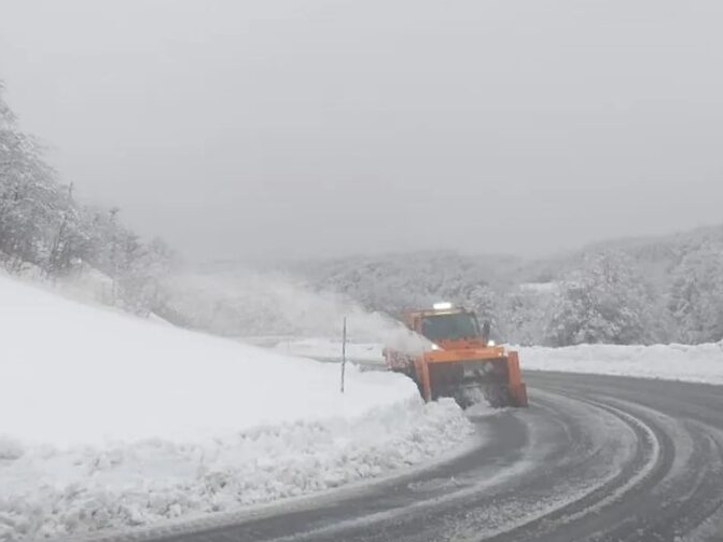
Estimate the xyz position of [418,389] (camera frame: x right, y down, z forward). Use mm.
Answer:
(1140, 2391, 12380)

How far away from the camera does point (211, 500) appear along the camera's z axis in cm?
561

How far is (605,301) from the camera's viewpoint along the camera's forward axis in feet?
148

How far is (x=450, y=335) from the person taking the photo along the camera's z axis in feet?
47.5

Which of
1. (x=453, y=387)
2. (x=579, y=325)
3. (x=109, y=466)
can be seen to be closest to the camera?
(x=109, y=466)

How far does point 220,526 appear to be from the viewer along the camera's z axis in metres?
5.01

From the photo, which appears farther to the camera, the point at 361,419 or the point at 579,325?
the point at 579,325

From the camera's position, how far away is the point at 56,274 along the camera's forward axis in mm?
26827

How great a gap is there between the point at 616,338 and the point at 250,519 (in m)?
43.9

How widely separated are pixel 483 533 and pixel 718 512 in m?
2.26

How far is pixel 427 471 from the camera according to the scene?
7277 millimetres

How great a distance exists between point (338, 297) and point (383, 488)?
13.8 metres

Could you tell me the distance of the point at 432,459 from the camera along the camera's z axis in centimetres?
802

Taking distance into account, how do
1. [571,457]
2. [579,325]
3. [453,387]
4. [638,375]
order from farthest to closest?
[579,325]
[638,375]
[453,387]
[571,457]

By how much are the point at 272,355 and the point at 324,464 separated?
993cm

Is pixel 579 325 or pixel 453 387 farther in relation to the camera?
pixel 579 325

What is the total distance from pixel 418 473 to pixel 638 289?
49606 millimetres

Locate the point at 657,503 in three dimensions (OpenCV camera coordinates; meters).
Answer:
(2.74, 2.16, 5.74)

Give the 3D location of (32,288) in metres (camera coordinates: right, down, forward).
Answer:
(-8.03, 0.42, 14.73)

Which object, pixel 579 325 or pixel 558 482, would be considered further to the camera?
pixel 579 325

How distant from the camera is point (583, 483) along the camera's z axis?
6571 millimetres

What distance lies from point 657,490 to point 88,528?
5334 millimetres

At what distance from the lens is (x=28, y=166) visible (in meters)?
24.5
